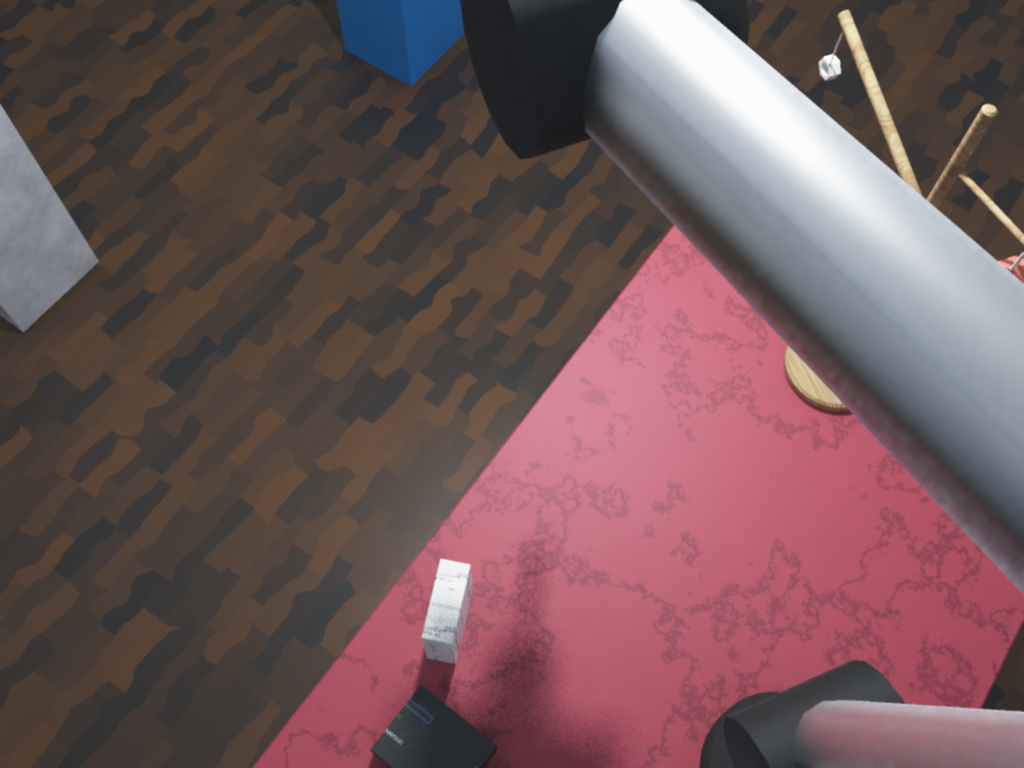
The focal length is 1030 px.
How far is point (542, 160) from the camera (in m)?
2.085
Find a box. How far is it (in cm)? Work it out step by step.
Location: (447, 611)
Opposite edges: (436, 659), (458, 563)
Apparent size = √((458 - 436)² + (659 - 563)²) = 98 px
Real size ≈ 9.4 cm
Depth = focal length · real size / apparent size = 1030 · 9.4 / 98 = 98.8 cm
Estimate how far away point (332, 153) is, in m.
2.089
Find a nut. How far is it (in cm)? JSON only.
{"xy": [828, 68], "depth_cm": 96.0}
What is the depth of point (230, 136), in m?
2.106
